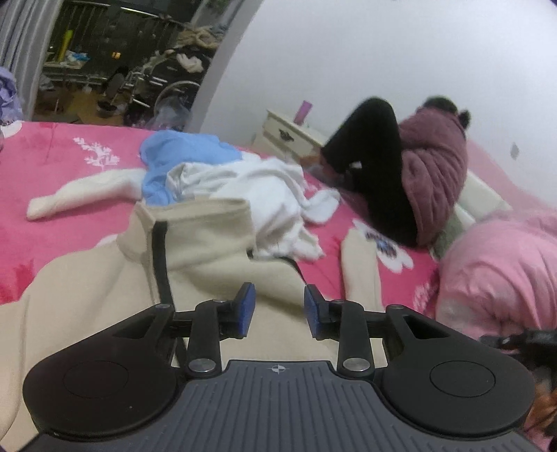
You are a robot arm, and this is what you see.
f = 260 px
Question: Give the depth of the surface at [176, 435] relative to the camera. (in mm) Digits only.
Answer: 34

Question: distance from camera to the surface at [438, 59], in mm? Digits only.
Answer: 1172

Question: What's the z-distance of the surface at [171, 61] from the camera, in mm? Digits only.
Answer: 1512

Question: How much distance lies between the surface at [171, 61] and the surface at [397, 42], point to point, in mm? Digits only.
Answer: 1625

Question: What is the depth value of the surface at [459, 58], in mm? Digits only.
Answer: 1065

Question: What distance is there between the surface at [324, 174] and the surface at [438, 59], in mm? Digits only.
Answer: 1226

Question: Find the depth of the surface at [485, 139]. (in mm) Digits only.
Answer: 1014

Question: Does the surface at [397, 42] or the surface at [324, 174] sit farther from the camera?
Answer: surface at [397, 42]

